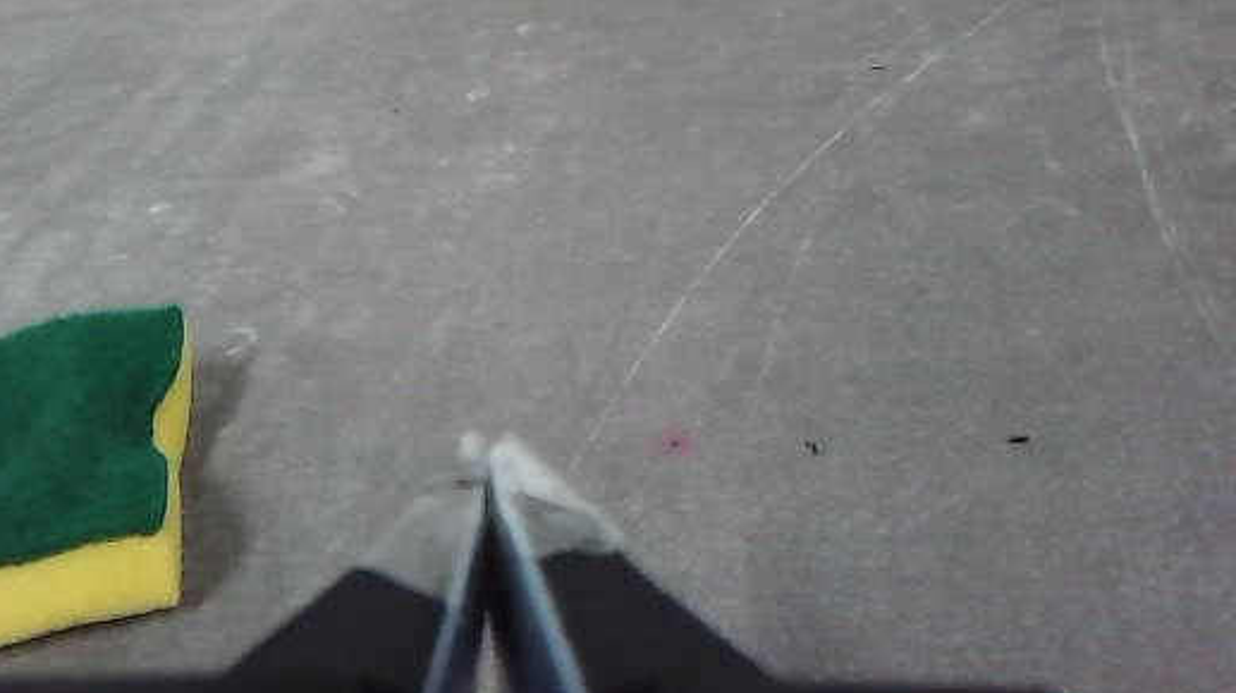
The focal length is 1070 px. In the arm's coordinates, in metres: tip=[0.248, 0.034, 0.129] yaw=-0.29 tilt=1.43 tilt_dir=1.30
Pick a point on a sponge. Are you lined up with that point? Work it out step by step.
Sponge: pixel (56, 476)
Going straight down, the gripper lands: below the picture
Offset right in the picture ~ -0.123 m
Offset up in the picture ~ 0.115 m
Picture right, in the arm's axes = (cos(yaw), sin(yaw)) = (cos(-0.29), sin(-0.29)) = (0.958, -0.286)
Picture up, in the arm's axes = (-sin(yaw), cos(yaw)) = (0.286, 0.958)
Move = offset right * picture right + offset up * picture up = -0.123 * (0.958, -0.286) + 0.115 * (0.286, 0.958) = (-0.085, 0.145) m
Goal = tip + move = (0.248, 0.034) + (-0.085, 0.145) = (0.163, 0.179) m
Length of the move = sqrt((-0.085)**2 + 0.145**2) = 0.168 m
Lined up (within 0.02 m)? 0.168 >= 0.02, so no
